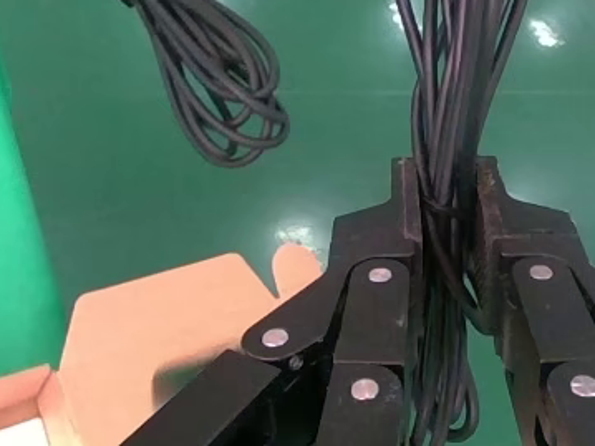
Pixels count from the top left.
**Question:** the point at column 67, row 111 or the point at column 350, row 443 nearer to camera
A: the point at column 67, row 111
B: the point at column 350, row 443
**Answer:** B

**Question:** Which is further into the scene, the point at column 319, row 322 or the point at column 188, row 184?
A: the point at column 188, row 184
B: the point at column 319, row 322
**Answer:** A

**Question:** How far off is the point at column 350, row 443 from the point at column 188, row 184?
A: 1.385 m
B: 0.662 m
C: 0.316 m
**Answer:** B

**Question:** Would the point at column 554, row 388 be farther from the viewpoint than the point at column 481, row 42?
A: Yes
B: No
**Answer:** B

**Question:** i need the depth for the point at column 60, row 423
A: 0.529 m
B: 0.979 m
**Answer:** A

**Question:** I'd like to know the distance between the point at column 554, row 388 and the point at column 319, row 322.
A: 0.035 m
B: 0.073 m
C: 0.051 m
**Answer:** A

**Question:** I'm wondering how far the point at column 67, row 111 is from the point at column 60, row 423.
A: 0.309 m
B: 0.185 m
**Answer:** A

